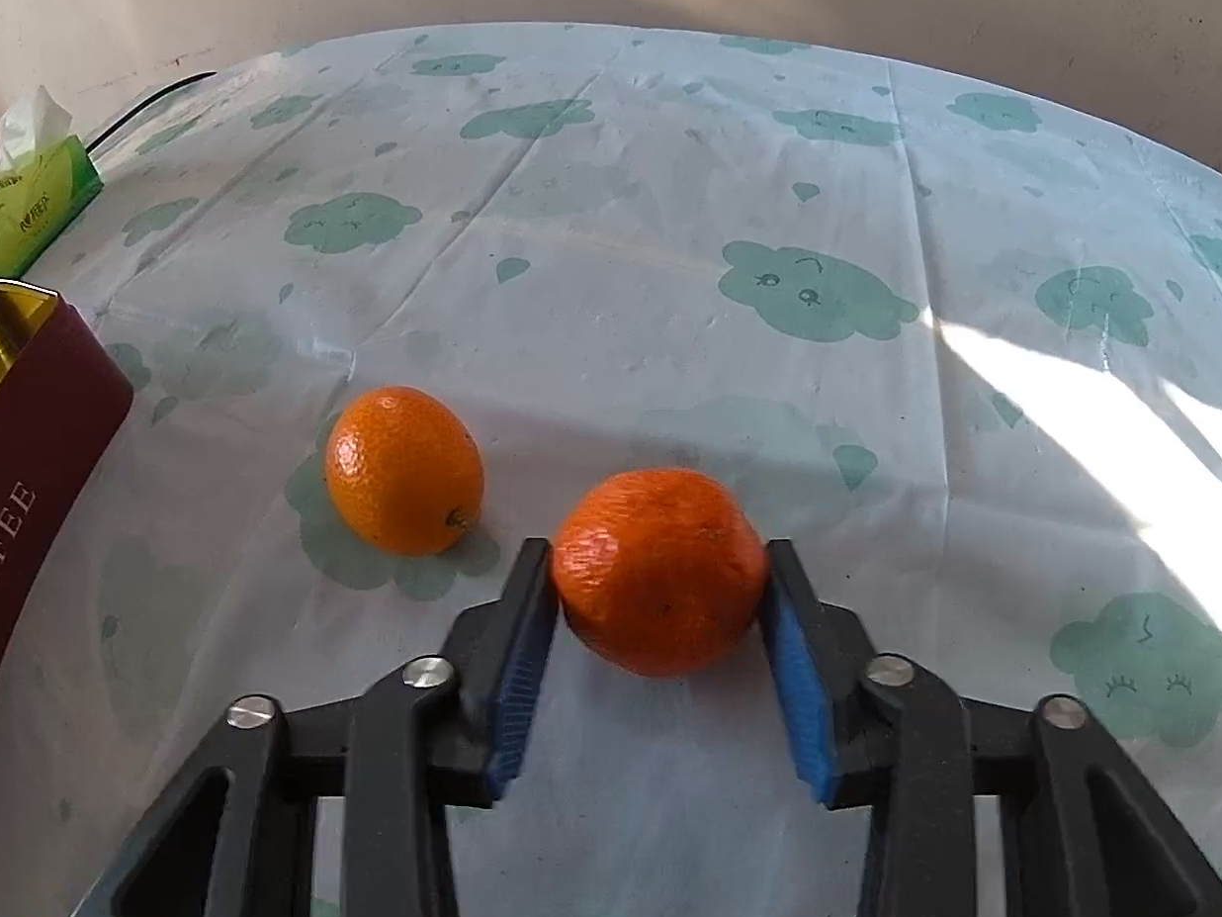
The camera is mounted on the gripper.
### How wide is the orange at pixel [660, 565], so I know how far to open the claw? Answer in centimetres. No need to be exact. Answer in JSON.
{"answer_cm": 4}

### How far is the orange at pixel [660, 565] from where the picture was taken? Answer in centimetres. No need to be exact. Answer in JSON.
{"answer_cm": 10}

